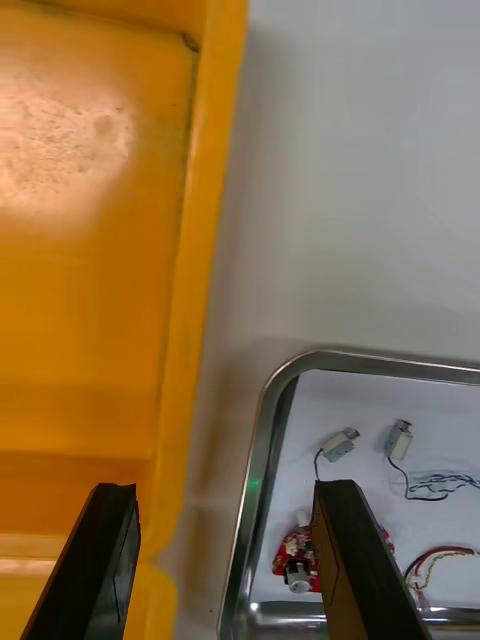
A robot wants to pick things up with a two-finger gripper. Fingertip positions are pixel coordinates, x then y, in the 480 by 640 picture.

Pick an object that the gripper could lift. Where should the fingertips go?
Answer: [[329, 423], [348, 457]]

